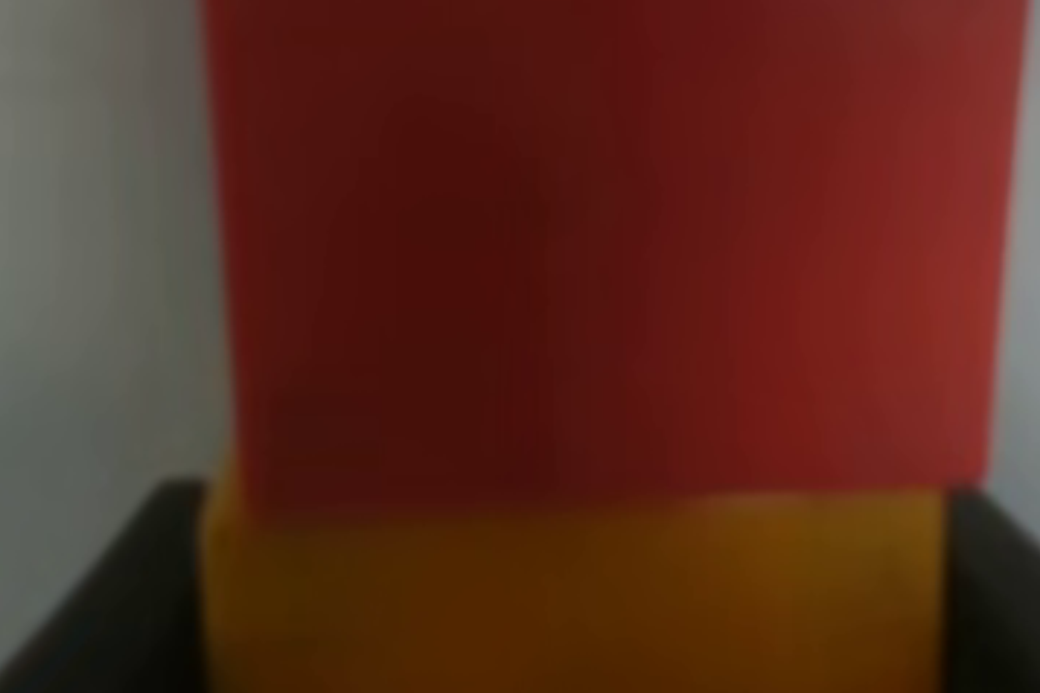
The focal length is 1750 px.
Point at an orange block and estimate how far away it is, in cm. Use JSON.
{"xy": [563, 607], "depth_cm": 10.1}
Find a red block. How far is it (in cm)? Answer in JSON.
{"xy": [610, 71], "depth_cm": 8.9}
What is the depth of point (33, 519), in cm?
13.6
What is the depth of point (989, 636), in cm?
9.9
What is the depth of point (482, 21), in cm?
8.7
